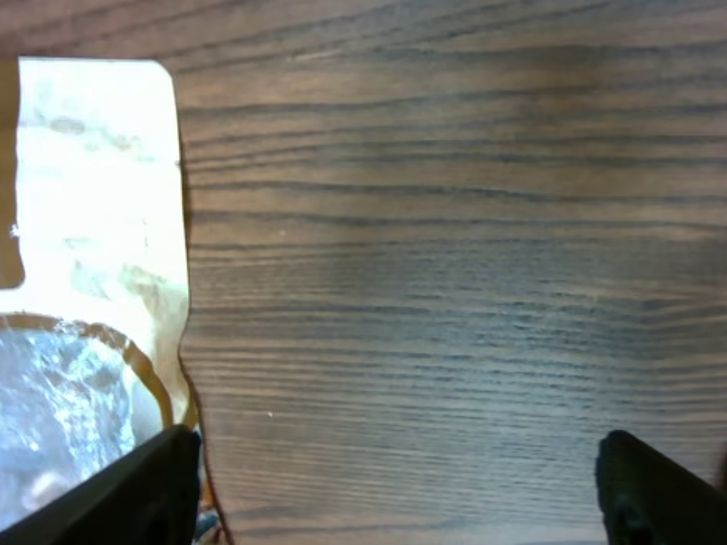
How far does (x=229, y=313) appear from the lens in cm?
17.4

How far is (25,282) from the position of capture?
7.59 inches

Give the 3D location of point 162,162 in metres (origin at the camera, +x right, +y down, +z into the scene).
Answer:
(-0.060, -0.033, 0.158)

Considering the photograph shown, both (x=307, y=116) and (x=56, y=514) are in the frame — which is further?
(x=307, y=116)

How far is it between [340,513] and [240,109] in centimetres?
15.3

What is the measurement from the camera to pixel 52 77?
0.156 meters

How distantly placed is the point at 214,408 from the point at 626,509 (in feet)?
0.499

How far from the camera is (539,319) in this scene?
14.5 cm

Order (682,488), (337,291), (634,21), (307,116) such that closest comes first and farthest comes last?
(682,488) → (634,21) → (307,116) → (337,291)

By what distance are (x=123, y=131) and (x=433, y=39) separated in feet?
0.315

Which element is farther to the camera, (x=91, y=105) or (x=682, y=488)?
(x=91, y=105)

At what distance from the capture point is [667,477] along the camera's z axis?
0.226 feet

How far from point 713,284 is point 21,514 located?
0.269 meters

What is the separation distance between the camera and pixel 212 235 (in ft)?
0.537

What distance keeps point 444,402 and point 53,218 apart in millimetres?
144

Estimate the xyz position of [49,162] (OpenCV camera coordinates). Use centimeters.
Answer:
(-9.9, -3.5, 16.9)

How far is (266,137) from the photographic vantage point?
145 mm

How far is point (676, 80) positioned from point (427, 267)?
0.079 meters

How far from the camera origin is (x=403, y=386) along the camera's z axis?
0.168 metres

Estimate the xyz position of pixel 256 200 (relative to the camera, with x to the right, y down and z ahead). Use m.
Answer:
(-0.032, -0.022, 0.154)

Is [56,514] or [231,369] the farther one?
[231,369]

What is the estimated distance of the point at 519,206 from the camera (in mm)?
133

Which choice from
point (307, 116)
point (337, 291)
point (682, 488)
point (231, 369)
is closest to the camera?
point (682, 488)
